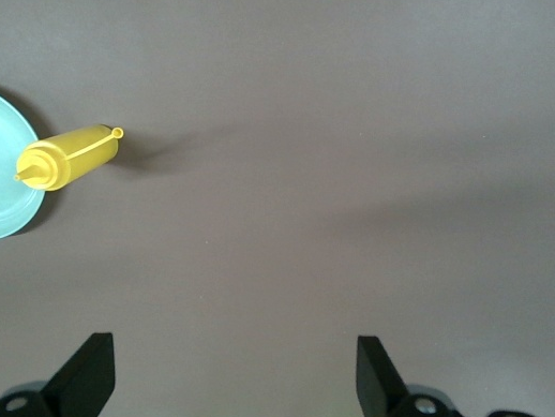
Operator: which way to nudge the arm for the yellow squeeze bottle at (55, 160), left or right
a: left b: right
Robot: a
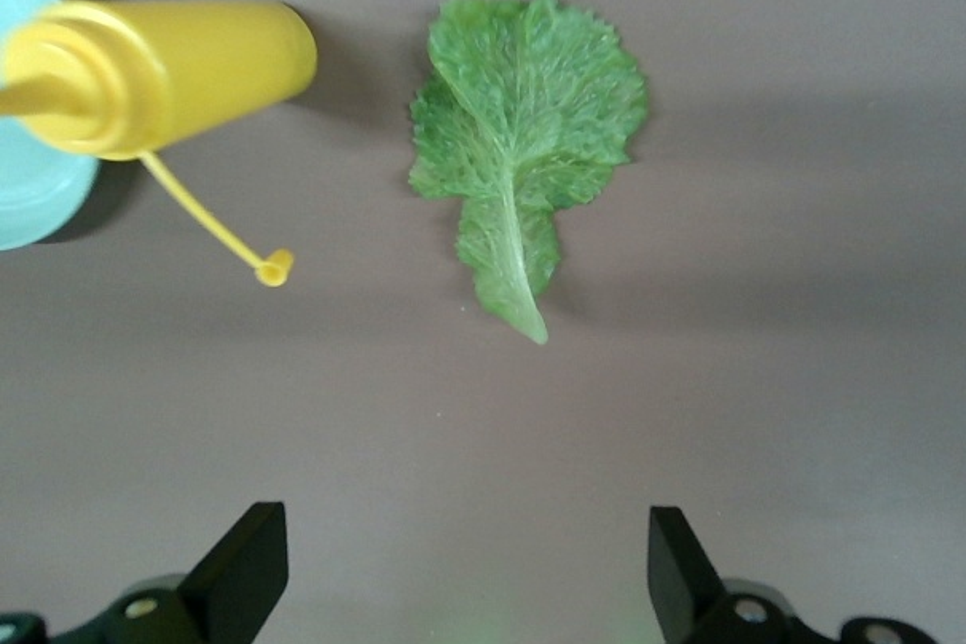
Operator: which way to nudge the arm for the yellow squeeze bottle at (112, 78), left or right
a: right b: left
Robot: b
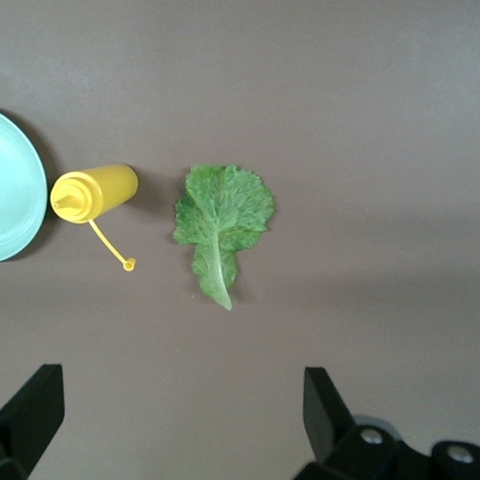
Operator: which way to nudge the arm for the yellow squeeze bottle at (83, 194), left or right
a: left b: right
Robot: a
